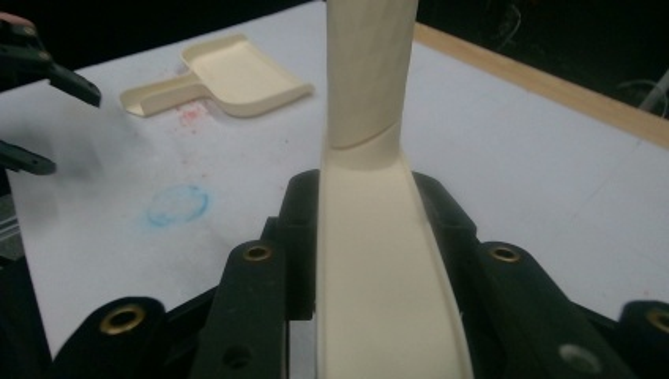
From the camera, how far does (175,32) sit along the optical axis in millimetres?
561

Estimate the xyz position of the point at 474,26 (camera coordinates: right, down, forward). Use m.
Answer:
(0.651, -0.757, 1.581)

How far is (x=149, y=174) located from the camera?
1.005 feet

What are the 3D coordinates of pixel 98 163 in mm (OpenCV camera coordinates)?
(-218, -24, 316)

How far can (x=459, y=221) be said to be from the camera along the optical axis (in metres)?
0.08

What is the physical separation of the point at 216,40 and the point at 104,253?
327 millimetres

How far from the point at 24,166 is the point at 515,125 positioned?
0.43 meters

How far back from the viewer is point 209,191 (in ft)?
0.95

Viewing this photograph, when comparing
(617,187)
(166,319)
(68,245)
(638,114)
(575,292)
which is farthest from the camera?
(638,114)

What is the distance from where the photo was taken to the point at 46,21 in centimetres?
46.6

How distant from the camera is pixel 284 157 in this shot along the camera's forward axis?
12.65 inches

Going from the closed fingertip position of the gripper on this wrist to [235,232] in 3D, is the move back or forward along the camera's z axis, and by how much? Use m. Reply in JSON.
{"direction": "forward", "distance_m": 0.149}

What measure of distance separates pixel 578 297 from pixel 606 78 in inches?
67.40

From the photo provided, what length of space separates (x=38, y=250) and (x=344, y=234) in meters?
0.28

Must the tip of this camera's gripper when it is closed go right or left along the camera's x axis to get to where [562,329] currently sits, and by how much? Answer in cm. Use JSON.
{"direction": "right", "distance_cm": 2.6}

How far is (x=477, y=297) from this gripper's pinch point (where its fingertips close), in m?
0.05

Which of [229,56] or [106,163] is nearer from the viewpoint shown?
[106,163]

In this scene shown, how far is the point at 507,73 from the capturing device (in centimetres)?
46.6

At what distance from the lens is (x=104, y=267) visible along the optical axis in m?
0.24

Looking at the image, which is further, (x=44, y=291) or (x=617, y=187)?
(x=617, y=187)

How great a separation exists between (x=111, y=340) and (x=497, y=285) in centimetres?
6.5

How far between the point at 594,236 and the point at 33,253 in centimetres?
42.0

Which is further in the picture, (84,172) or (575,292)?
(84,172)

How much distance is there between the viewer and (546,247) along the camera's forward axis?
0.25 meters

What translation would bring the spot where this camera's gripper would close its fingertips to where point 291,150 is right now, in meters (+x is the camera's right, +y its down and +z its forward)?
(-0.049, -0.043, 0.215)

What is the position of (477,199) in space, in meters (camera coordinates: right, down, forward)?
(0.120, 0.009, 0.286)

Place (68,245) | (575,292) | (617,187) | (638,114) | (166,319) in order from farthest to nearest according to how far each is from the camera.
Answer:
(638,114) > (617,187) > (68,245) > (575,292) > (166,319)
